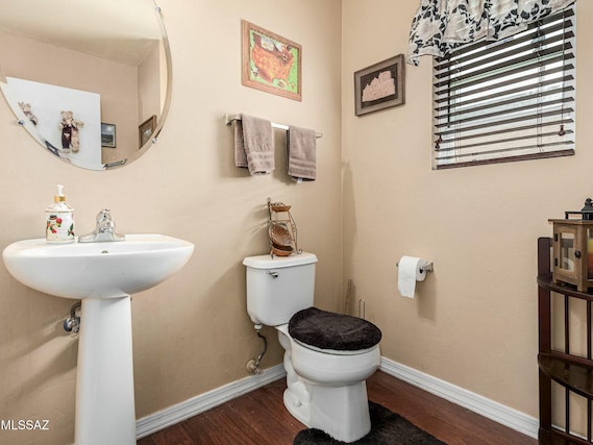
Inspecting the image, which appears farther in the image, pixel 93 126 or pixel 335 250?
pixel 335 250

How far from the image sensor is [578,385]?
44.3 inches

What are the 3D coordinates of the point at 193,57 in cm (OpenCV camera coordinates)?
(-49, -79, 159)

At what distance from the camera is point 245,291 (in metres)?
1.81

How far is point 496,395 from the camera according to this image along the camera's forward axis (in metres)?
1.58

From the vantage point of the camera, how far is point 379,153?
2.03m

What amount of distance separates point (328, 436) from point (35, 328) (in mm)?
1237

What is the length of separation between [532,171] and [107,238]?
175 cm

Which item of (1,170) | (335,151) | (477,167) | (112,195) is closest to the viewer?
(1,170)

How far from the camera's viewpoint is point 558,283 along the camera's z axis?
123 centimetres

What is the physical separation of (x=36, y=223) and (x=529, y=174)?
6.55 feet

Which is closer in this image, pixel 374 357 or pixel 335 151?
pixel 374 357

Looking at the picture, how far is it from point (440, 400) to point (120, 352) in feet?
5.08

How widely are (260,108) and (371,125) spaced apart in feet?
2.31

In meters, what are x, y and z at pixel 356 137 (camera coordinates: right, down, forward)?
(0.39, -0.55, 2.17)

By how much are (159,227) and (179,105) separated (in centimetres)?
58

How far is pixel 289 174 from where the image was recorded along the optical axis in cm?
194

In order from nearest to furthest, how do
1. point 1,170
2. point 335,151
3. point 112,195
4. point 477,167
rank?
point 1,170, point 112,195, point 477,167, point 335,151

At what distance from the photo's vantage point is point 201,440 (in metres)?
1.43

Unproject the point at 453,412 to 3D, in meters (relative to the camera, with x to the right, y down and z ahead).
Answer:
(0.77, 0.92, 1.64)

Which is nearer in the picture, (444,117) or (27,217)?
(27,217)

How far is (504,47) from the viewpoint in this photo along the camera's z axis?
154 cm

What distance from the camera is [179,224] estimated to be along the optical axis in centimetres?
157
